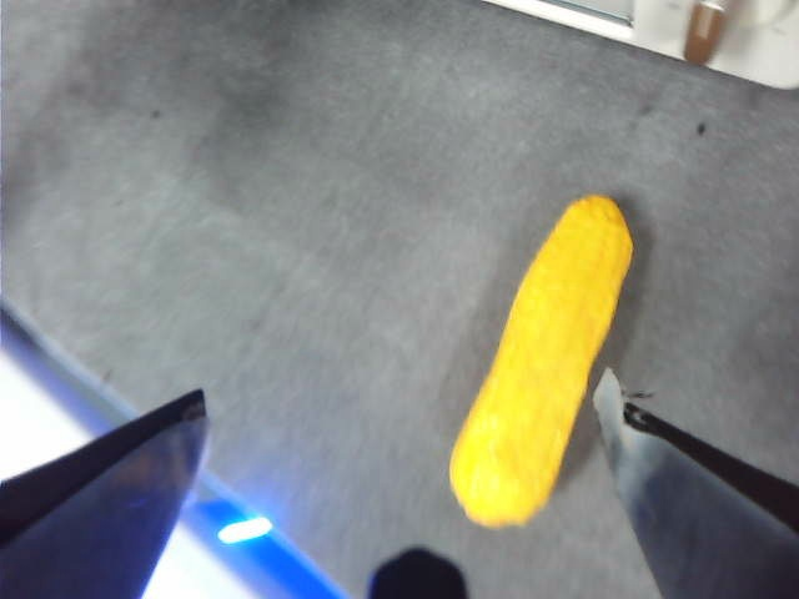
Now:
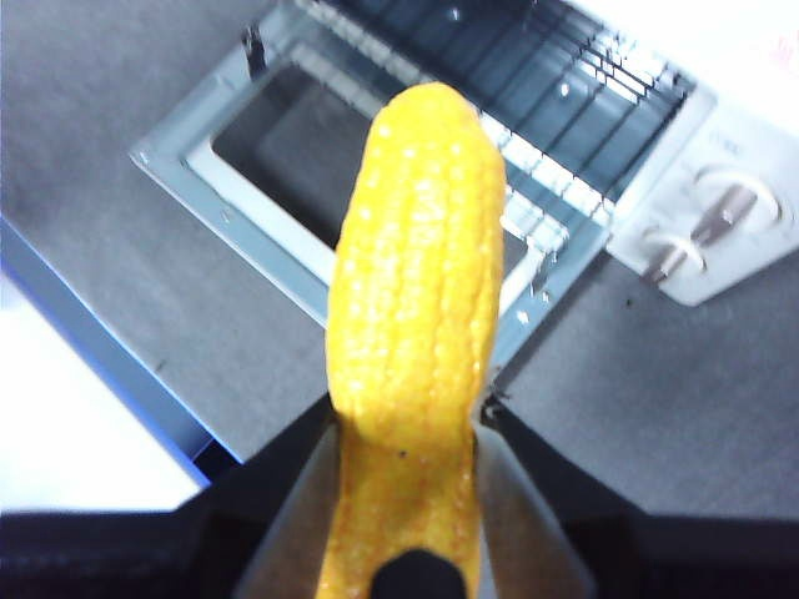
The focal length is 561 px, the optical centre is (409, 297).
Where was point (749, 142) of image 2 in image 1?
out of view
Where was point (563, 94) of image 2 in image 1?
out of view
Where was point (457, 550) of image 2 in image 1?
moved
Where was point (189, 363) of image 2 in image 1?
[137, 367]
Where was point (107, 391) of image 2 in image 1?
[64, 418]
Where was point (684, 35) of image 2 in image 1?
out of view
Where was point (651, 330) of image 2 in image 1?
[748, 160]
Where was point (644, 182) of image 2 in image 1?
out of view
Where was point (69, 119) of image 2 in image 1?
out of view
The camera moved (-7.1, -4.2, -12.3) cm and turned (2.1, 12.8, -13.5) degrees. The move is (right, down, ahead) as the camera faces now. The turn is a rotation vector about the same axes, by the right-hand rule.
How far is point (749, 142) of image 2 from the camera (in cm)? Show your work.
Match in image 1: out of view, so can't triangulate
Depth ≈ 21.4 cm
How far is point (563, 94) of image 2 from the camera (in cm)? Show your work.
Match in image 1: out of view, so can't triangulate
Depth ≈ 41.0 cm
